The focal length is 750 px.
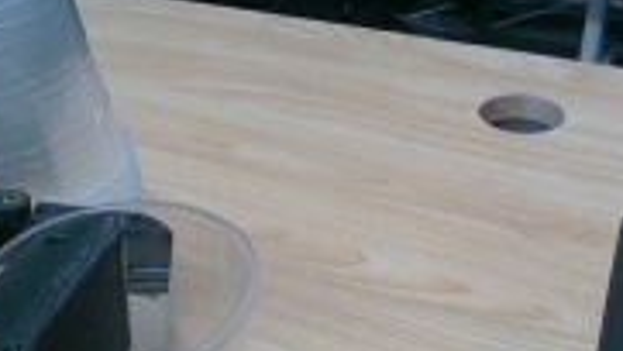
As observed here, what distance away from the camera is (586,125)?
1.451 ft

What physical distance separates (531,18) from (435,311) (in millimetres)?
1887

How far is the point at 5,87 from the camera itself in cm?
22.0

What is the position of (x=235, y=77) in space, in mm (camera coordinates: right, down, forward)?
(-53, -67, 525)

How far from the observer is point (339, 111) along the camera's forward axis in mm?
474

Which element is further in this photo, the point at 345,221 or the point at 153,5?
the point at 153,5

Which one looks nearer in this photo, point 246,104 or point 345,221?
point 345,221

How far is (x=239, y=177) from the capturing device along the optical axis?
41.6cm

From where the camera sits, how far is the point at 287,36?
58.3 cm

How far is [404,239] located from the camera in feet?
1.183

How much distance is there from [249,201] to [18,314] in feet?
1.044

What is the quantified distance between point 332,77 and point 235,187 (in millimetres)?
142

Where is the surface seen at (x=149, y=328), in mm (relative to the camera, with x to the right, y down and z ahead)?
(-49, 47, 223)

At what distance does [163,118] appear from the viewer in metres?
0.479

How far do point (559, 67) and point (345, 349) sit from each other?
0.293 m

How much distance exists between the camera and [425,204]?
1.258ft

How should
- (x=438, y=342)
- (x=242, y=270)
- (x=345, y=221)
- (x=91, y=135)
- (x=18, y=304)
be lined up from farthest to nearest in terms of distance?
(x=345, y=221), (x=438, y=342), (x=91, y=135), (x=242, y=270), (x=18, y=304)

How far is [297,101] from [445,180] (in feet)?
0.427

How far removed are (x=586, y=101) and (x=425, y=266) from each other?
0.190 m

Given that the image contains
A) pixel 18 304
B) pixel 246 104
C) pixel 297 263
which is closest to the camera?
pixel 18 304

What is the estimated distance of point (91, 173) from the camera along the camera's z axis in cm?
24.4

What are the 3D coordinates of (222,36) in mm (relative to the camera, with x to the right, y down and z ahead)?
(-70, -108, 591)

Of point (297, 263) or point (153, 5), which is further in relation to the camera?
point (153, 5)
